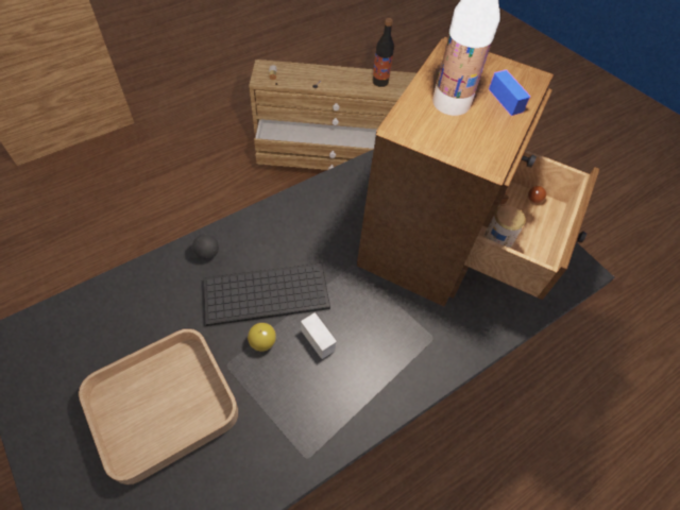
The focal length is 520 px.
[request] Please compare point x=267, y=109 and the keyboard at x=265, y=293 and say which is nearer to the camera.
[reply] The keyboard at x=265, y=293.
[request] Please compare point x=240, y=293 and the block at x=509, y=92 and say which is nearer to the camera.
[reply] The block at x=509, y=92.
[request] Point x=139, y=471 and point x=156, y=370: which of them is farther from the lens?
[reply] Point x=156, y=370.
[request] I'd like the distance from the camera to the tray at x=156, y=406. (in centimetres)
[reply] 112.3 cm.
[request] What distance separates the can at x=506, y=225 from the camera in centimetres?
[reply] 108.2 cm.
[request] What distance is there between the keyboard at x=265, y=293 and the block at x=509, y=92 in centimetres?
[reply] 70.9 cm.
[request] how about point x=145, y=403, is it farther than 200 cm from the camera
[reply] No.
